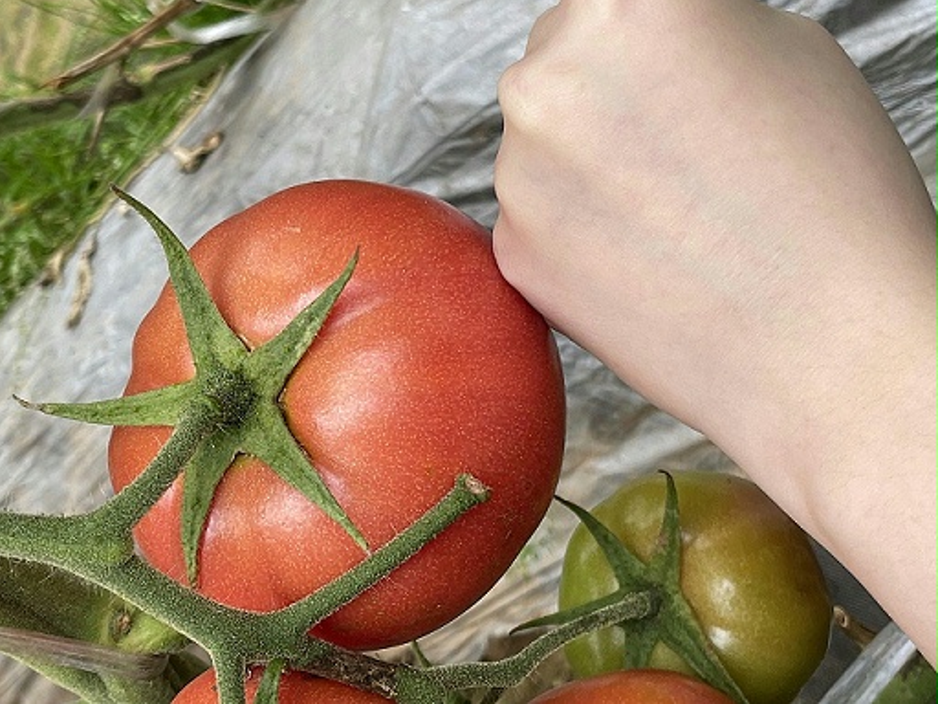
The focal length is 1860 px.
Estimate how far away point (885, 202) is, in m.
0.360
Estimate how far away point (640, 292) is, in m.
0.384
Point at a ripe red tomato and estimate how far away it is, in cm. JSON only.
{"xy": [367, 407], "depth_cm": 37.3}
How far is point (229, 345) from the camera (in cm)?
38.1
